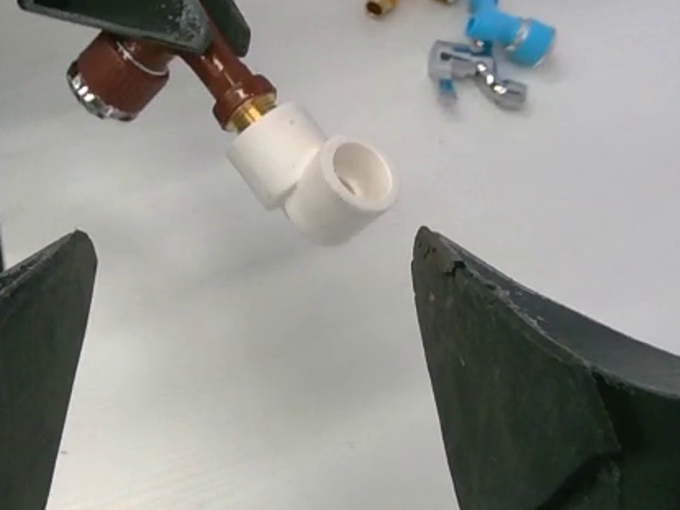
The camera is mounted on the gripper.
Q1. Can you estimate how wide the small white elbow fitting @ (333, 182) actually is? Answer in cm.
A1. 3.5 cm

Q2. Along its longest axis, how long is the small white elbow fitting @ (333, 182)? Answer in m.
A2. 0.060 m

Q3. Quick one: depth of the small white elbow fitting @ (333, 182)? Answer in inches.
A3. 9.0 in

